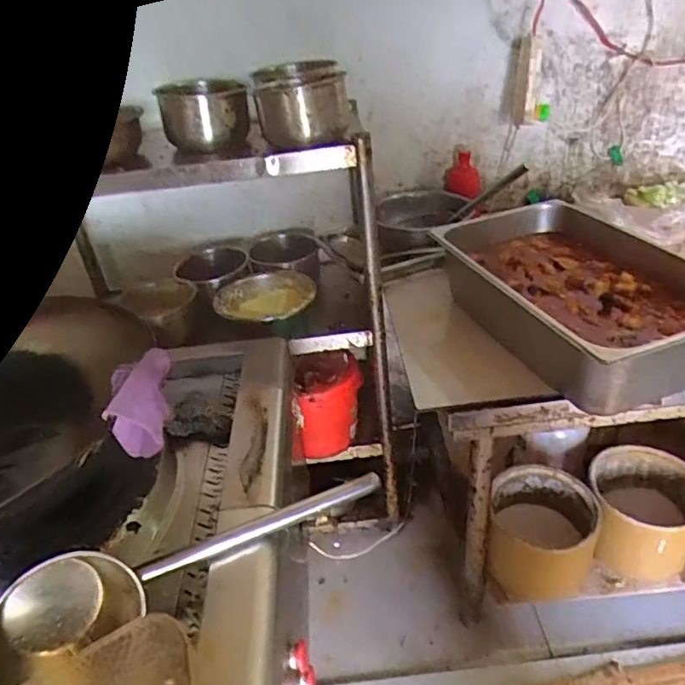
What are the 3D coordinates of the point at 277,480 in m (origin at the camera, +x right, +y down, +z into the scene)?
(-0.091, 0.193, 0.782)

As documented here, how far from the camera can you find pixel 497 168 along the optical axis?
1.428 m

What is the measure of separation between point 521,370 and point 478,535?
384 millimetres

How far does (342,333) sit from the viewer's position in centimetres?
125.3

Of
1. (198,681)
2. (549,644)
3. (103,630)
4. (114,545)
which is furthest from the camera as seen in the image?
(549,644)

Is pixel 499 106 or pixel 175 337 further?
pixel 499 106

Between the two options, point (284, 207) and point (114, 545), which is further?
point (284, 207)

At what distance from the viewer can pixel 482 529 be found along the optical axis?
1147mm

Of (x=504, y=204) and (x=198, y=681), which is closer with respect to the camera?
(x=198, y=681)

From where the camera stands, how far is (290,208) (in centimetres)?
148.0

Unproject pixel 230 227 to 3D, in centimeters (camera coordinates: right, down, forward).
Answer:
(-31.2, -31.9, 156.0)

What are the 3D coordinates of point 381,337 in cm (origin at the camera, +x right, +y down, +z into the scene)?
(8.7, -1.1, 126.6)

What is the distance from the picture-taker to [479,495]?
1.106 m

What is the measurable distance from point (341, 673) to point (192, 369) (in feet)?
2.660

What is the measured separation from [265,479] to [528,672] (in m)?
0.888

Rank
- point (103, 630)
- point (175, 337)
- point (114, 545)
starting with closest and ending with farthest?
1. point (103, 630)
2. point (114, 545)
3. point (175, 337)

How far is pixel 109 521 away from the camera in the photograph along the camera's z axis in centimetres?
75.5

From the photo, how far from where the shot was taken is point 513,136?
4.476ft

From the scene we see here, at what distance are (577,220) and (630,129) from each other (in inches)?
18.50

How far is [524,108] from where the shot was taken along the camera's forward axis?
4.234ft

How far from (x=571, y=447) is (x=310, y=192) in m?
0.894

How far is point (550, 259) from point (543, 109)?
17.32 inches

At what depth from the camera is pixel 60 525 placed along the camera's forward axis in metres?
0.705
